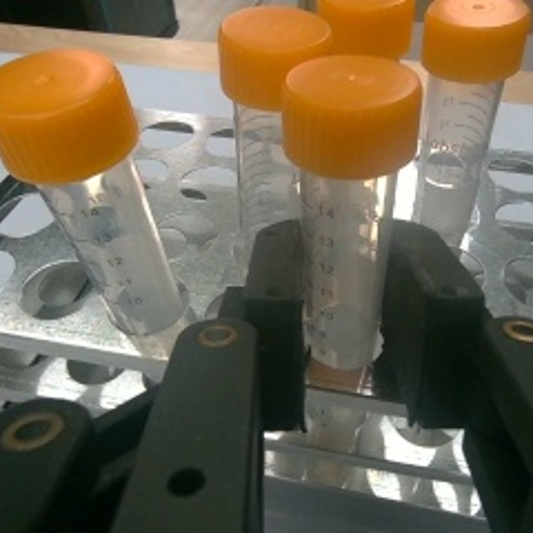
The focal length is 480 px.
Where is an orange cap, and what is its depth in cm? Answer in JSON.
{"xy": [54, 114], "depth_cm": 6.5}
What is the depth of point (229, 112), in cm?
32.0
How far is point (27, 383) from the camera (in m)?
0.13
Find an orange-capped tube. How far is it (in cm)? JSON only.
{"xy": [352, 94], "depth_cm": 6.1}
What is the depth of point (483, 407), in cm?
7.3
